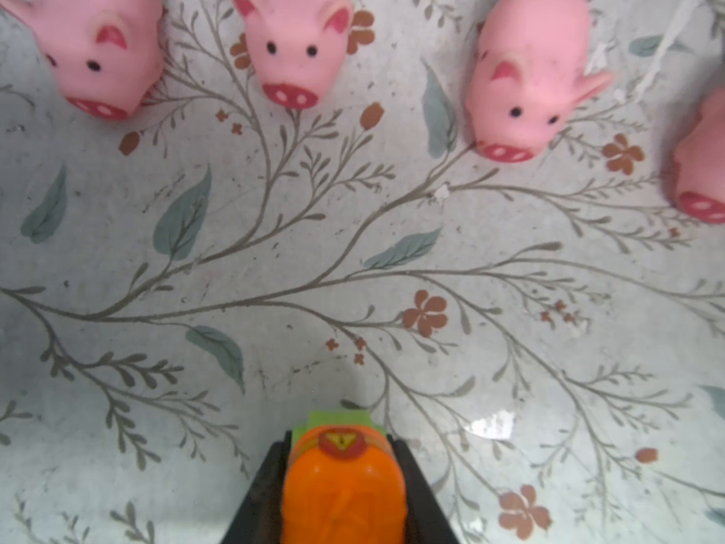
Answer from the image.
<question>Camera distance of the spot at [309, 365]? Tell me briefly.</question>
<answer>The distance between the lens and the spot at [309, 365] is 11.3 cm.</answer>
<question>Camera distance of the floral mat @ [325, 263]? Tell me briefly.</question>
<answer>The distance between the lens and the floral mat @ [325, 263] is 11.4 cm.</answer>
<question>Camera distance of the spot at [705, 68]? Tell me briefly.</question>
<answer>The distance between the lens and the spot at [705, 68] is 12.9 cm.</answer>
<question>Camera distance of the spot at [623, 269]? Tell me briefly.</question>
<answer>The distance between the lens and the spot at [623, 269] is 12.6 cm.</answer>
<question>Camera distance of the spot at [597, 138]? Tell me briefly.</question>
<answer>The distance between the lens and the spot at [597, 138] is 12.5 cm.</answer>
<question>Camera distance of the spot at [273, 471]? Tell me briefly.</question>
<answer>The distance between the lens and the spot at [273, 471] is 7.9 cm.</answer>
